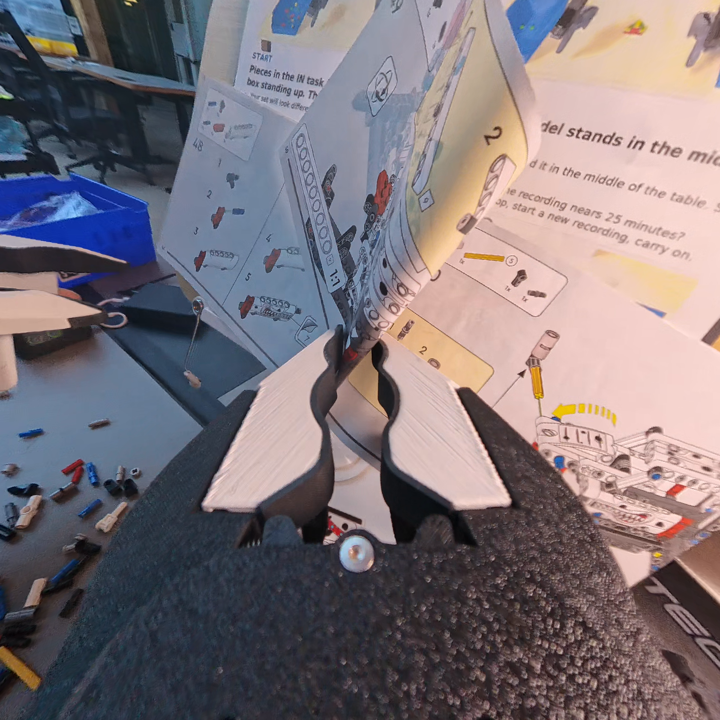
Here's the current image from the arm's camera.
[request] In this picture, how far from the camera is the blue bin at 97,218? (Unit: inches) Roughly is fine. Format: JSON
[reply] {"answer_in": 18}
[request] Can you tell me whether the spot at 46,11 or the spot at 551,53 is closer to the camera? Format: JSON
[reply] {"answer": "spot at 551,53"}
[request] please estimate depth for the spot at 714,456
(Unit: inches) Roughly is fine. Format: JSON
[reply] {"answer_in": 5}
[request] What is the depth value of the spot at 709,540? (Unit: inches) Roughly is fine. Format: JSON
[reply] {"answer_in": 6}
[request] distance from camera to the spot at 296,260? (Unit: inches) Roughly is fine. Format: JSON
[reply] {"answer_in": 7}
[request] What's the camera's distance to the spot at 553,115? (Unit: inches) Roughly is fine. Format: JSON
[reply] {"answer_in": 5}
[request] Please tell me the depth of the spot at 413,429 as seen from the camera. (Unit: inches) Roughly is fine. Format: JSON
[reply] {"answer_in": 3}
